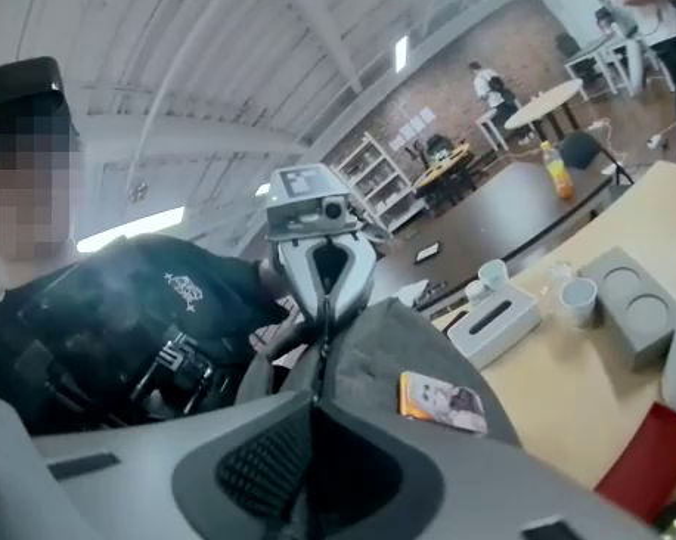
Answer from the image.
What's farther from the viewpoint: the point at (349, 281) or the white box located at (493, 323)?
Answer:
white box located at (493, 323)
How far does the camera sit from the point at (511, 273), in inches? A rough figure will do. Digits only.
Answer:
28
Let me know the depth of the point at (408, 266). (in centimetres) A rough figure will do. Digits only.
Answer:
135
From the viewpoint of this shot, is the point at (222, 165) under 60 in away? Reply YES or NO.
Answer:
NO
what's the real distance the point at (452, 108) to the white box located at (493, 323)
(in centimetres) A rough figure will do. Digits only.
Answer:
488
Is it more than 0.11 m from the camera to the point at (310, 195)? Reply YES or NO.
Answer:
YES
